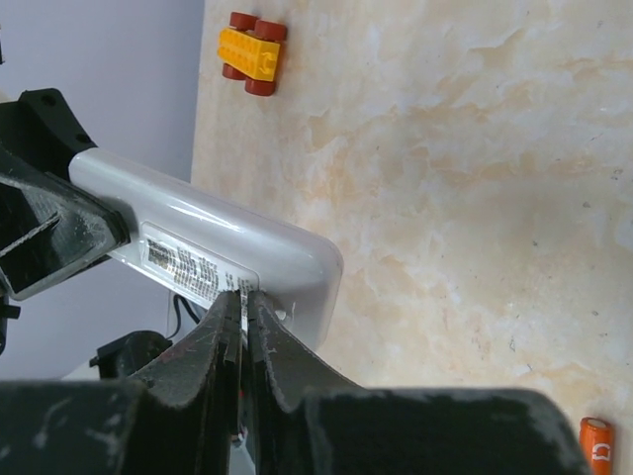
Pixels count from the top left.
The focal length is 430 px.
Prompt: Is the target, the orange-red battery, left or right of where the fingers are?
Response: right

